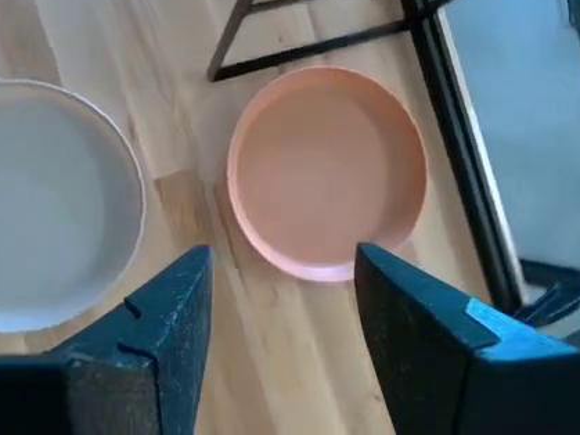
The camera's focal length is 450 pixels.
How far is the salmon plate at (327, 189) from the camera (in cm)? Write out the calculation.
True span ≈ 18.7 cm
Edge pixels: (241, 228), (409, 114)
Apparent span = sqrt((409 - 241)^2 + (228 - 114)^2) = 203 px
Distance from the camera = focal length * true span / apparent span = 450 * 18.7 / 203 = 41.5 cm
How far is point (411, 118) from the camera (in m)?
0.409
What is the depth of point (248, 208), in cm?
39.2
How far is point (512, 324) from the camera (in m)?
0.068
